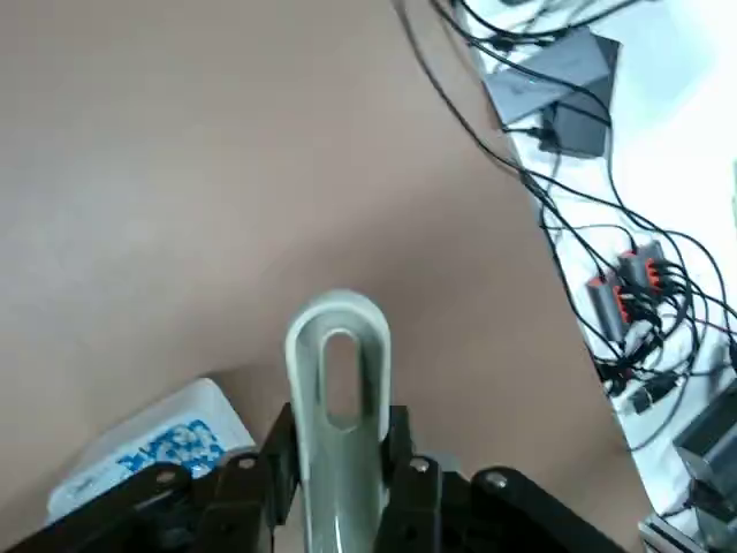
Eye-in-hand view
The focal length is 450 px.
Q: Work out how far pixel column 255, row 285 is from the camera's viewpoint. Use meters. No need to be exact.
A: 0.51 meters
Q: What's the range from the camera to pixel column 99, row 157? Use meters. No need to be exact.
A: 0.45 meters
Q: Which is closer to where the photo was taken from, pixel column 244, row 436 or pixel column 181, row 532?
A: pixel column 181, row 532
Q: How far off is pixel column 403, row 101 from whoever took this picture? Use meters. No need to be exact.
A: 0.54 meters
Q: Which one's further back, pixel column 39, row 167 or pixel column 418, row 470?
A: pixel column 39, row 167
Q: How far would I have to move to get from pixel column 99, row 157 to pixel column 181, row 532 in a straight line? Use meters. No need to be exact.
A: 0.48 meters
